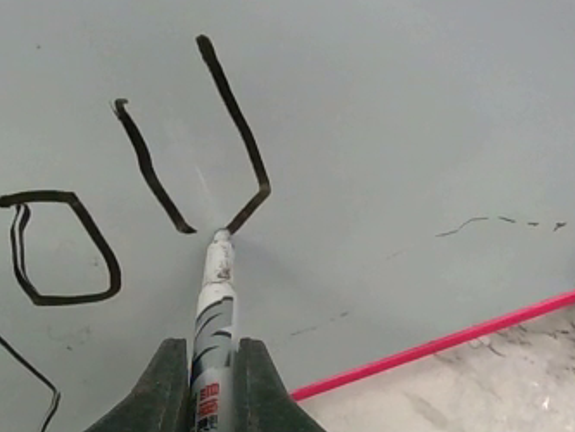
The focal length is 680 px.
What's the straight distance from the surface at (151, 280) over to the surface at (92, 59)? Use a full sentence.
The actual distance between the surface at (151, 280) and the surface at (92, 59) is close to 7 cm.
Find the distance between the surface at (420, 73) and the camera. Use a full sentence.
In this image, the depth of the surface at (420, 73) is roughly 18 cm.
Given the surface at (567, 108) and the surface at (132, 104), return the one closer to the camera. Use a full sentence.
Of the surface at (132, 104) and the surface at (567, 108), the one nearer the lens is the surface at (132, 104).
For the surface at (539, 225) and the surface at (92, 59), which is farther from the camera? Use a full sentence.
Of the surface at (539, 225) and the surface at (92, 59), the one sitting further away is the surface at (539, 225).
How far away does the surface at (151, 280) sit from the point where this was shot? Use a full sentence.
The z-distance from the camera to the surface at (151, 280) is 19 cm.
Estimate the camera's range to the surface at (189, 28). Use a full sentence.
The distance from the camera to the surface at (189, 28) comes out to 15 cm.
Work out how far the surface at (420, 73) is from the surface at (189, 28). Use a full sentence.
A straight line from the surface at (420, 73) to the surface at (189, 28) would be 6 cm long.
